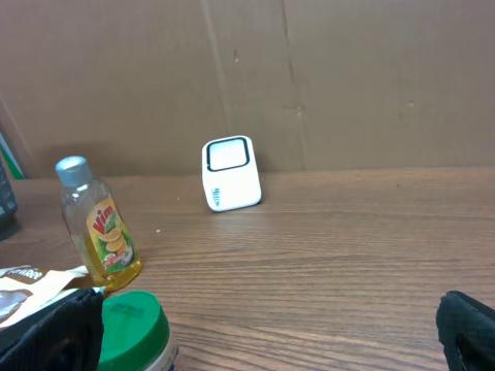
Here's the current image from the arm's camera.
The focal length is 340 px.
In a depth visualization where nearer surfaces are drawn brighter, which would appear brighter, the bottle @ <101, 237> or the green-lidded jar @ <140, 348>? The green-lidded jar.
If pixel size alone were used to judge real size, would that method overestimate or underestimate the bottle @ <101, 237> relative to the green-lidded jar? Underestimate.
